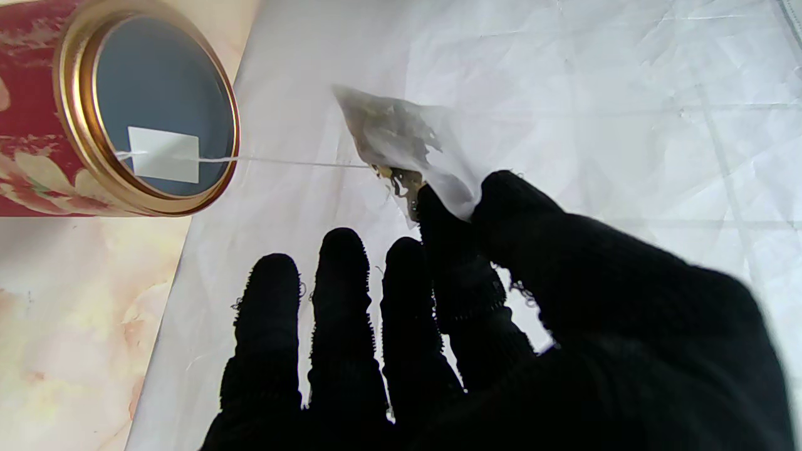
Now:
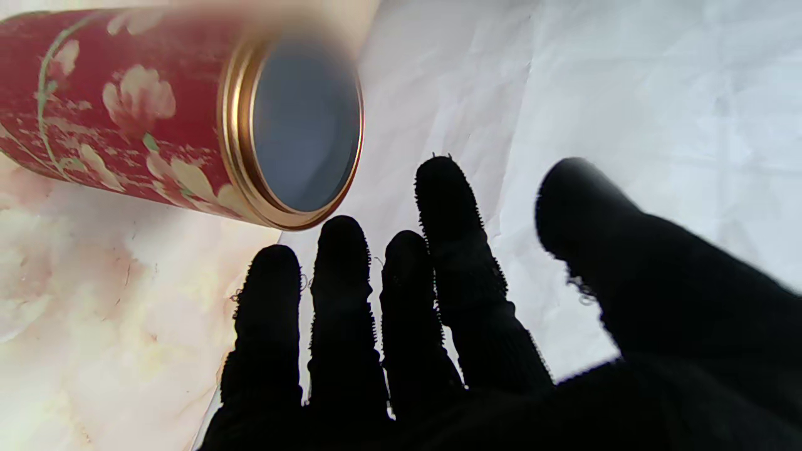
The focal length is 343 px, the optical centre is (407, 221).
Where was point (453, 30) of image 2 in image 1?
[335, 25]
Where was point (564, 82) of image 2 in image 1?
[440, 62]
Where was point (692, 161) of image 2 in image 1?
[551, 114]
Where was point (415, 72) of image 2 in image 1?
[304, 68]
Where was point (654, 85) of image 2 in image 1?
[514, 56]
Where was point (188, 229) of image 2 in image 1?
[64, 250]
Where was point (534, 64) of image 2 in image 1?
[412, 48]
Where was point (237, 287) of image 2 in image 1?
[139, 308]
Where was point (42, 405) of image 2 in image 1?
out of view
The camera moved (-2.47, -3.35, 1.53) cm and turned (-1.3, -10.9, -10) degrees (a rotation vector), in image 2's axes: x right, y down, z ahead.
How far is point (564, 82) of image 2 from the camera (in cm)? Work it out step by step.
Match in image 1: (440, 62)
Lens distortion: small
Corrected for the turn = (440, 62) rotated by (1.3, 10.9, 10) degrees = (538, 59)
Disparity in x = 538 − 564 = -26 px
Pixels from centre = 538 − 407 = 131 px
Depth = (focal length × move right − pixels from centre × move ahead) / disparity = (343 × (-2.47) − 131 × 1.53) / (-26) = (-847.21 − 200.43) / (-26) = -1047.64 / (-26) = 40.3 cm
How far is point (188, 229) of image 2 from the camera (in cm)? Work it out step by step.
Match in image 1: (64, 250)
Lens distortion: small
Corrected for the turn = (64, 250) rotated by (1.3, 10.9, 10) degrees = (175, 192)
Disparity in y = 192 − 229 = -37 px
Pixels from centre = 192 − 221 = -29 px
Depth = (focal length × move down − pixels from centre × move ahead) / disparity = (343 × (-3.35) − (-29) × 1.53) / (-37) = (-1149.05 − (-44.37)) / (-37) = -1104.68 / (-37) = 29.9 cm
